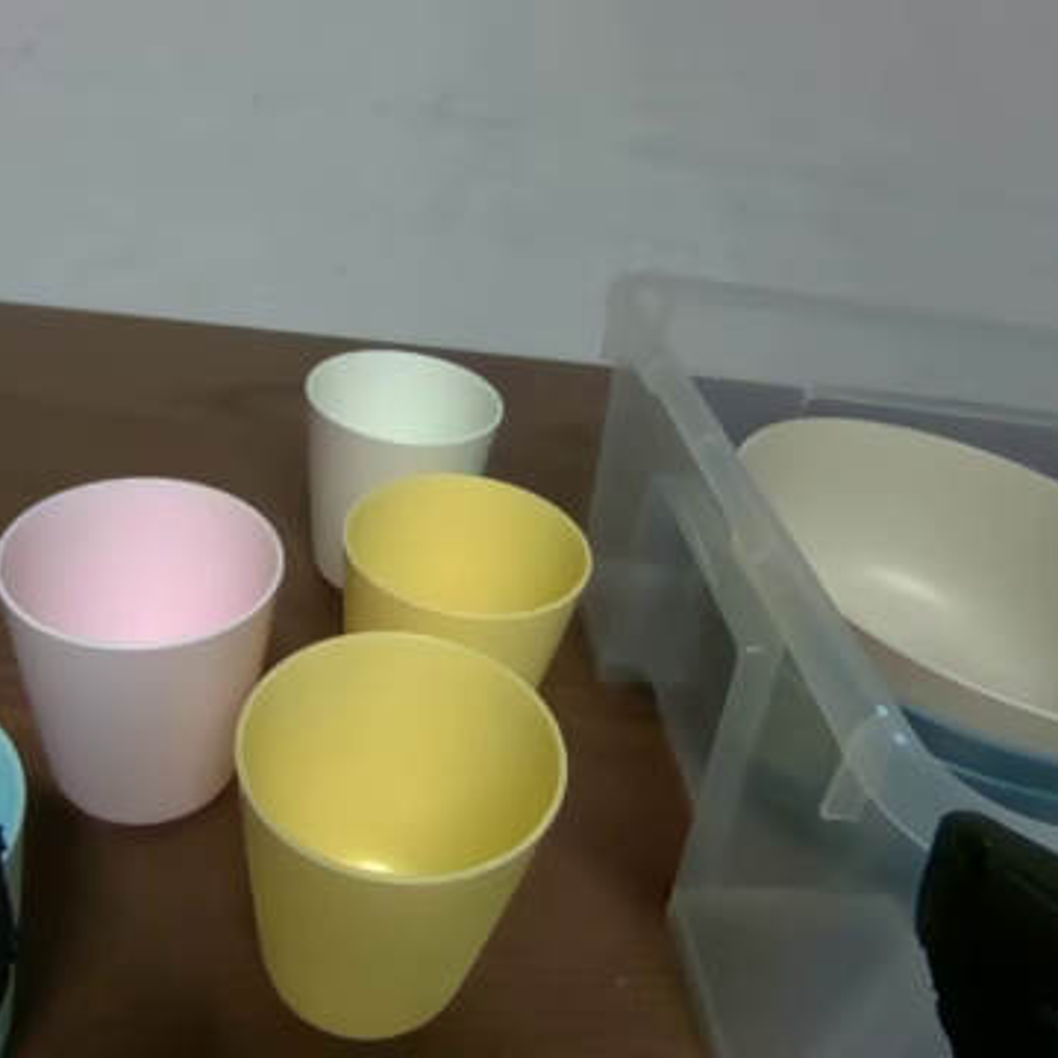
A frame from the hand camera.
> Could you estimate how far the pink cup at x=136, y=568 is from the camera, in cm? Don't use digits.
Twenty-nine centimetres.
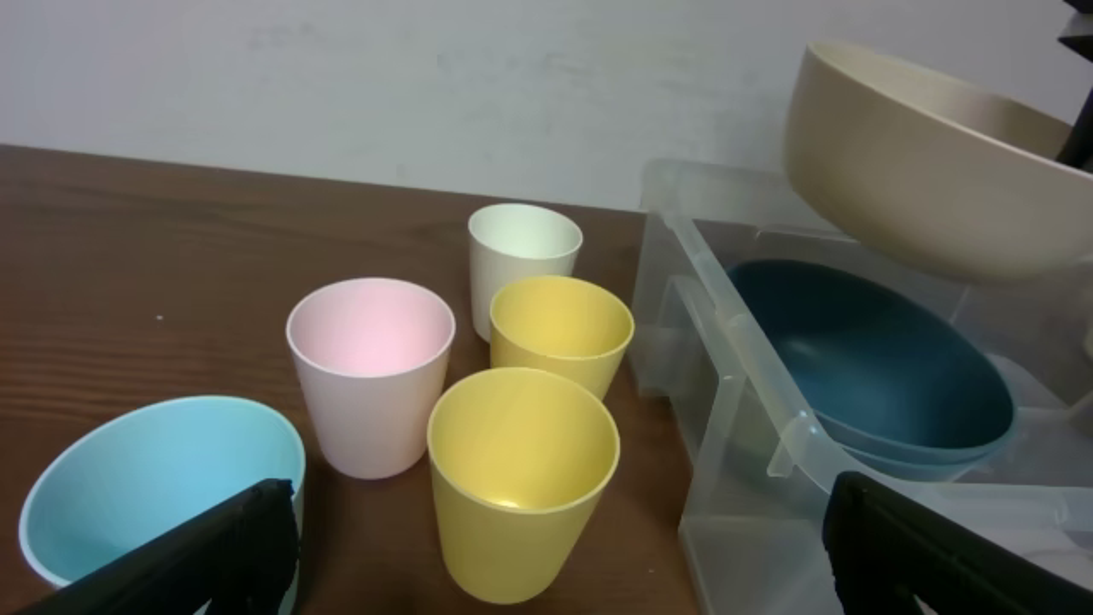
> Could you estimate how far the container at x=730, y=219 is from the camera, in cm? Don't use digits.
Thirty-eight centimetres.
